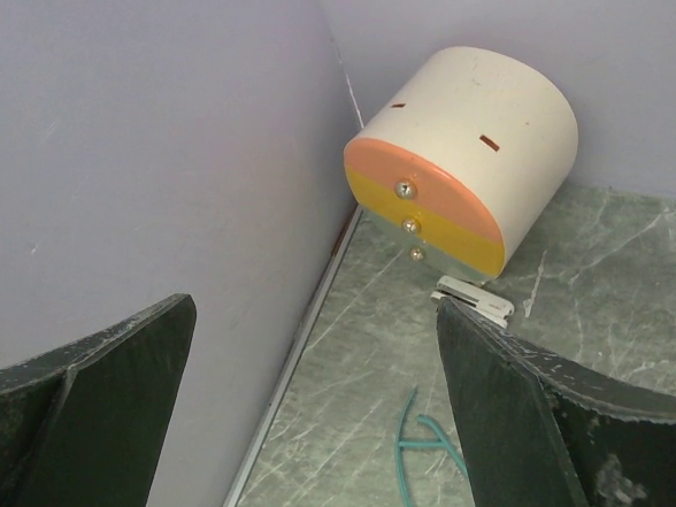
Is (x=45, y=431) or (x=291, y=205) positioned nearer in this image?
(x=45, y=431)

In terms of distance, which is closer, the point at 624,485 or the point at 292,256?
the point at 624,485

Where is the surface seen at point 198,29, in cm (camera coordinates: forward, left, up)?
(39.1, 12.3, 19.8)

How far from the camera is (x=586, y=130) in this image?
583 mm

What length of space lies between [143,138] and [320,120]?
30.2 centimetres

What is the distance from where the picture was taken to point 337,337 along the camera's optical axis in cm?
65.8

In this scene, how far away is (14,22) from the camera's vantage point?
265 millimetres

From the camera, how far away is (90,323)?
35.9cm

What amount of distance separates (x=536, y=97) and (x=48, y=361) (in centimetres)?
50.3

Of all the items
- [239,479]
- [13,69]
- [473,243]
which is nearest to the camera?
[13,69]

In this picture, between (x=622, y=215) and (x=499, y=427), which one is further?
(x=622, y=215)

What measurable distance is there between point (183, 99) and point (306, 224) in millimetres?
286

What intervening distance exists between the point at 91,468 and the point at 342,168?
650mm

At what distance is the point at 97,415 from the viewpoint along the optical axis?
3.72 inches

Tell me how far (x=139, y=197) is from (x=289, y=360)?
0.37 meters

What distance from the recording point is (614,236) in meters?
0.62

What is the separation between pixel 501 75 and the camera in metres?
0.48

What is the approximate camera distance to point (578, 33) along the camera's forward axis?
472 mm

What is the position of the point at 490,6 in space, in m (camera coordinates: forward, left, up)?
(0.483, -0.165, 0.268)

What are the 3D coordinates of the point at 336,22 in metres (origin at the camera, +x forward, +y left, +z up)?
(0.580, 0.002, 0.301)

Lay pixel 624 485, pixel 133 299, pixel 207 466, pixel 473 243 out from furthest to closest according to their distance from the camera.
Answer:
pixel 207 466 > pixel 473 243 > pixel 133 299 > pixel 624 485

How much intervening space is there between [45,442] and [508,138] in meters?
0.47

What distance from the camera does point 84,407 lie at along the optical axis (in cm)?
9.0
